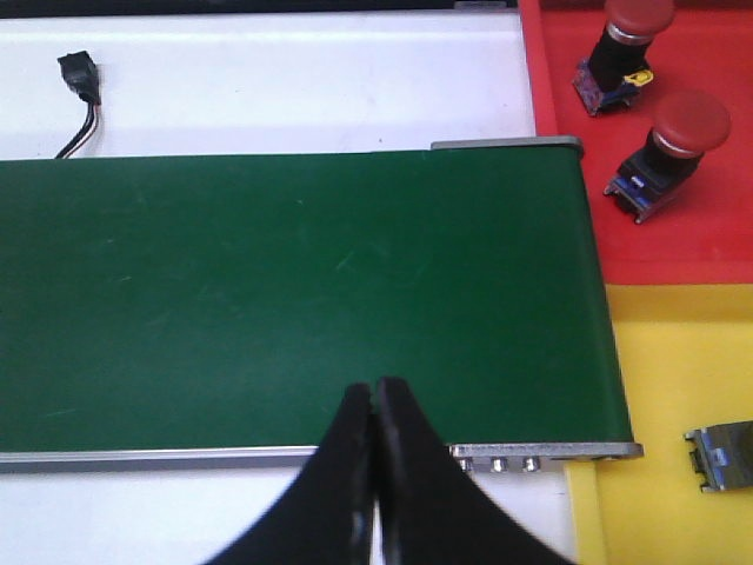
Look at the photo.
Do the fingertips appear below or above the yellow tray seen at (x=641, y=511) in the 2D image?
Above.
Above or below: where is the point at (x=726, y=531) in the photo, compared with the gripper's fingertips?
Below.
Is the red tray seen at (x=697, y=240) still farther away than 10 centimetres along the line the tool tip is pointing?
Yes.
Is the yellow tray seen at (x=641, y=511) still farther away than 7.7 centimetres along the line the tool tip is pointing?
Yes.
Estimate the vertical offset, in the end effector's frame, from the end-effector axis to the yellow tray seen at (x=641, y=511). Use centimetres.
14.5 centimetres down.
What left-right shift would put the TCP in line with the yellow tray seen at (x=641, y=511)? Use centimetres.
13.1 centimetres to the right.
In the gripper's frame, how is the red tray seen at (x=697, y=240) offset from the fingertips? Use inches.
7.6 inches to the right, then 1.5 inches down, then 9.5 inches forward.
